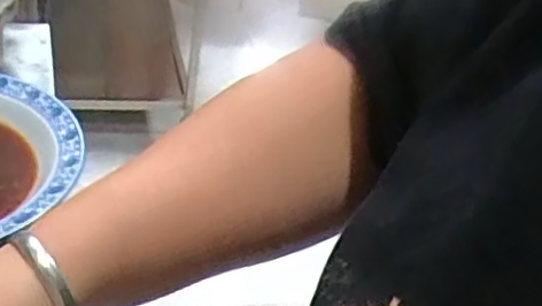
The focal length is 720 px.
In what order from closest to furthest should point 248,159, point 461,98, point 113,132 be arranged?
1. point 461,98
2. point 248,159
3. point 113,132

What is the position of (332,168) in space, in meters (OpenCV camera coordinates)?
(0.029, 0.008, 0.358)

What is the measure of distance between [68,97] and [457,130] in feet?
6.912

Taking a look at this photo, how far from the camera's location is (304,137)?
0.349 meters

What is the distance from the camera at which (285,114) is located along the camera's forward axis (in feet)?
1.144

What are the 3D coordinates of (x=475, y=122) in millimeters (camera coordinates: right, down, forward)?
(67, -10, 253)

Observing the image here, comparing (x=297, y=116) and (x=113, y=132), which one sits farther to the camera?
(x=113, y=132)

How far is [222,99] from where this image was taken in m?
0.355

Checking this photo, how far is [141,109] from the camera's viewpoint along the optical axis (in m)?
2.408

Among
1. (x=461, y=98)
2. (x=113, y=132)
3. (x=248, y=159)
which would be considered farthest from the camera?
(x=113, y=132)

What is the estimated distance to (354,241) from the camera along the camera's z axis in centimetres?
26.6

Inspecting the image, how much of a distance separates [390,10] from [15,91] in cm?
66.2

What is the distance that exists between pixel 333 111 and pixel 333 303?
128 mm

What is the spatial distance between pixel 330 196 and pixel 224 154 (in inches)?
2.42

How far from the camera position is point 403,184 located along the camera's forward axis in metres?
0.266

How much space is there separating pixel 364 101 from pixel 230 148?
0.065m

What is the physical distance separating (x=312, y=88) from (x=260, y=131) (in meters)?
0.037

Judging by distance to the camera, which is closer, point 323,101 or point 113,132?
point 323,101

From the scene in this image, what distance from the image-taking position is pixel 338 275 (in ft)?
0.851

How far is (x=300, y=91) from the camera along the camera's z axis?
0.355 meters

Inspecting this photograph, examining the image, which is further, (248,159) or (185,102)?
(185,102)

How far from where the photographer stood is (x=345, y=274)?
0.257 meters

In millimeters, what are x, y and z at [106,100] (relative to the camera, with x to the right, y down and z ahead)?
(-528, -170, 2300)
